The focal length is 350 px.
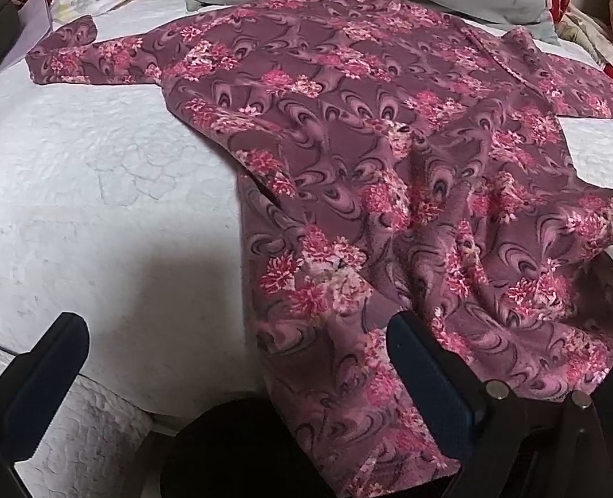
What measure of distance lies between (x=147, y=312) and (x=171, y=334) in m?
0.02

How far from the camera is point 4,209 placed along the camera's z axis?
0.699 feet

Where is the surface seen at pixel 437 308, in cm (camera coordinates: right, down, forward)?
(7.5, 3.4, 18.9)

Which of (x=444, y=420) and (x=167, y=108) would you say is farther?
(x=167, y=108)

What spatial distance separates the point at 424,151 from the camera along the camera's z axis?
220 mm

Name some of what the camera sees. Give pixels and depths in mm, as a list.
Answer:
- white quilted bed cover [54, 204]: 217 mm

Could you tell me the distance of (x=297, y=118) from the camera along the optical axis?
0.747 feet

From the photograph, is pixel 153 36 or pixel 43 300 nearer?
pixel 43 300

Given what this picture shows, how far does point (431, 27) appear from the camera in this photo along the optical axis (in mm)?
325

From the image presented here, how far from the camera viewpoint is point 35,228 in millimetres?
208

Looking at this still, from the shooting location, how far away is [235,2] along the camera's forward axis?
1.223 ft

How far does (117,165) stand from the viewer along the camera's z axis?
23.1 cm

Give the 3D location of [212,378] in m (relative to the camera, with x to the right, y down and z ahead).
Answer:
(-0.054, 0.079, 0.198)

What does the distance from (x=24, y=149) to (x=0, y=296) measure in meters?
0.14

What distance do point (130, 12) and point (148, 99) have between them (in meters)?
0.27

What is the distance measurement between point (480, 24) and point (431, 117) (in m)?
0.28

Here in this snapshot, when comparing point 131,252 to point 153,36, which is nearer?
point 131,252

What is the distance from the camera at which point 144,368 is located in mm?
197
